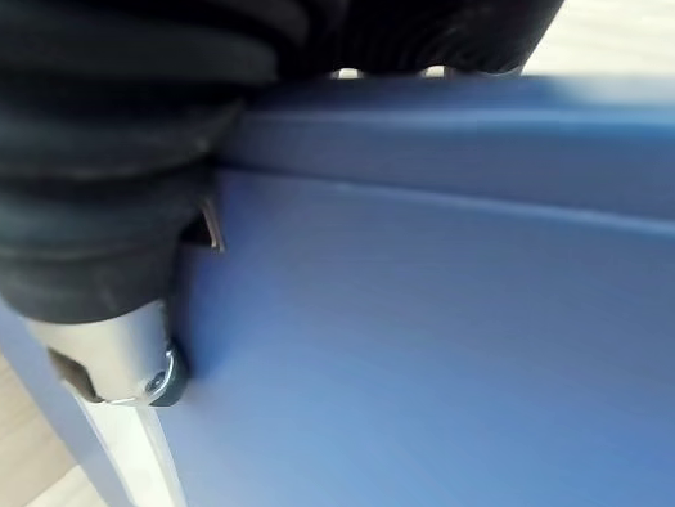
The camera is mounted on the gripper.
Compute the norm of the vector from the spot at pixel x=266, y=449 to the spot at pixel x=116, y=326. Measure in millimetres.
Best guess: 49 mm.
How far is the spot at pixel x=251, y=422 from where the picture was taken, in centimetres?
Maybe 9.5 cm.
